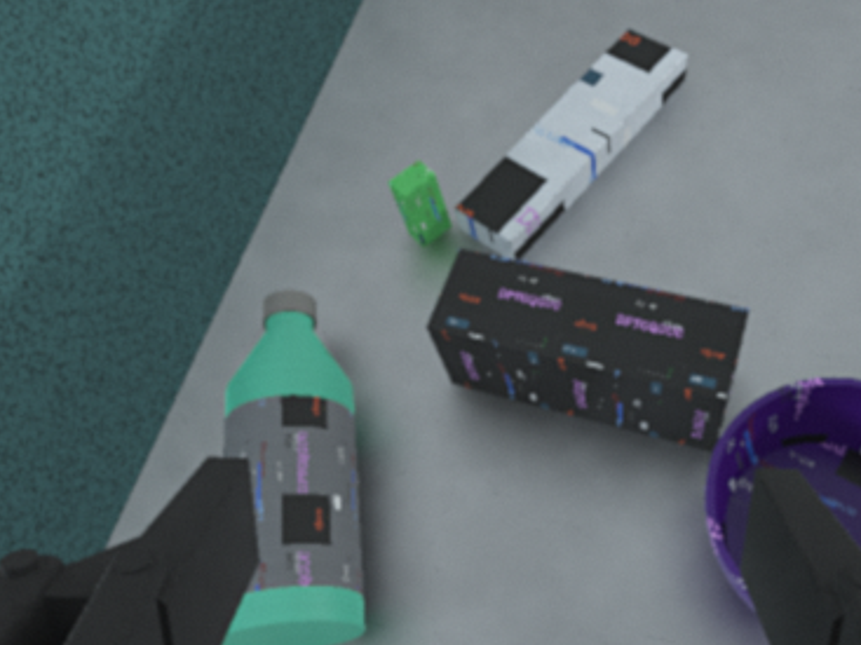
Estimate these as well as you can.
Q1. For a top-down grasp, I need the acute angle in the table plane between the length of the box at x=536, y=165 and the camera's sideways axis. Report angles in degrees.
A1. 47

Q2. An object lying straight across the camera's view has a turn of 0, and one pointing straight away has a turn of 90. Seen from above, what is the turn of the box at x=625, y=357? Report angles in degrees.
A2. 22

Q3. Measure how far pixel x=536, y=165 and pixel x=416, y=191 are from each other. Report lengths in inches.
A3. 3.1

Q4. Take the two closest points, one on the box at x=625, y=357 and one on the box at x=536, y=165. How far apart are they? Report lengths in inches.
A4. 1.4

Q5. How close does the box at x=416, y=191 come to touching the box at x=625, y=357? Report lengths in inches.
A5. 2.4

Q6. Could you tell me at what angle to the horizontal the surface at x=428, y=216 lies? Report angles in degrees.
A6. 90

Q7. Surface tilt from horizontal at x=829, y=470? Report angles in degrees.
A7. 0

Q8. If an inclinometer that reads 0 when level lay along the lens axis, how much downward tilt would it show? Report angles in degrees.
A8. 58

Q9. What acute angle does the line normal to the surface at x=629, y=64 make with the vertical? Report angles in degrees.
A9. 0

